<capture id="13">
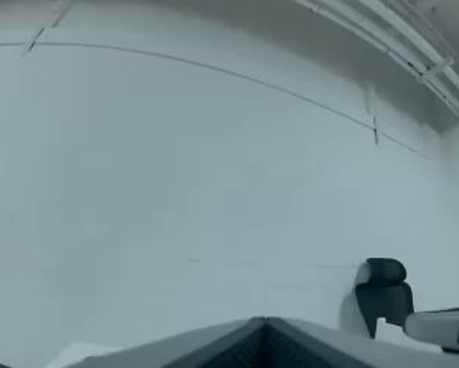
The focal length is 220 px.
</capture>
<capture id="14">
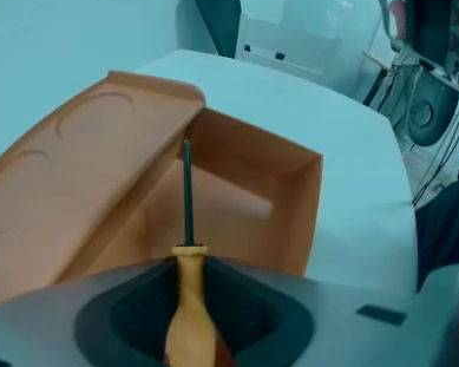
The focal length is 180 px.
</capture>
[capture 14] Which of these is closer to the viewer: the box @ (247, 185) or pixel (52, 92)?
The box @ (247, 185).
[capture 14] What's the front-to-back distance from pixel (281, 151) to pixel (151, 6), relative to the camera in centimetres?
29.7 cm.
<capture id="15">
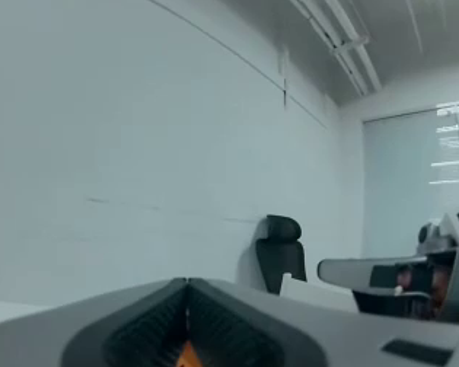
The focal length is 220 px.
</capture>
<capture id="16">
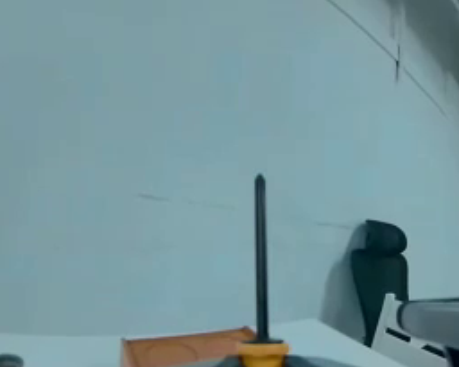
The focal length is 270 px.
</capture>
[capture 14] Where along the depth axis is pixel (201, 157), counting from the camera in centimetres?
20.7 cm.
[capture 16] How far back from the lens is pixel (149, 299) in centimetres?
76.1 cm.
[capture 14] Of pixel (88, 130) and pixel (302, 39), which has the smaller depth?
Pixel (88, 130).
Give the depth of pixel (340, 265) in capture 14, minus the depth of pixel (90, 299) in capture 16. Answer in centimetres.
-50.7 cm.
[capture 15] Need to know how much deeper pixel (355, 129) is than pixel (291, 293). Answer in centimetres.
180.3 cm.
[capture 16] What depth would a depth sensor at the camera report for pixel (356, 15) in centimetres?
128.6 cm.
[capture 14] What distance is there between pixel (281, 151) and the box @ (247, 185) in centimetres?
5.2 cm.
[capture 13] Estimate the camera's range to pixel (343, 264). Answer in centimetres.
111.0 cm.
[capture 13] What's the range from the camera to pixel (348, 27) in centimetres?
131.5 cm.
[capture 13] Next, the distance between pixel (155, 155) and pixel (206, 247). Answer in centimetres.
47.6 cm.
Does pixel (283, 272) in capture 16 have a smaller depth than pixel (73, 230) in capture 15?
No.
